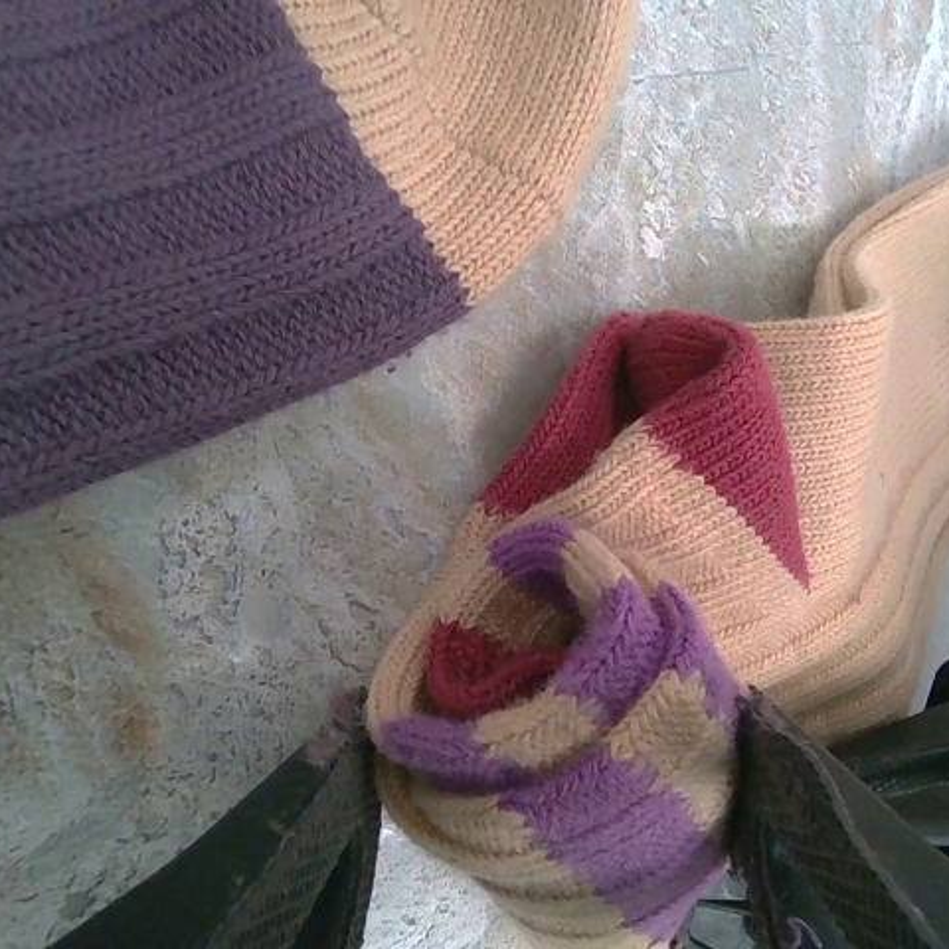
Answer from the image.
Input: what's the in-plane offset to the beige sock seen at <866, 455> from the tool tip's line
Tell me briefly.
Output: 0.053 m to the right and 0.016 m up.
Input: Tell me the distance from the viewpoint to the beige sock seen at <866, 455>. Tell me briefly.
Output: Estimated at 0.131 m.
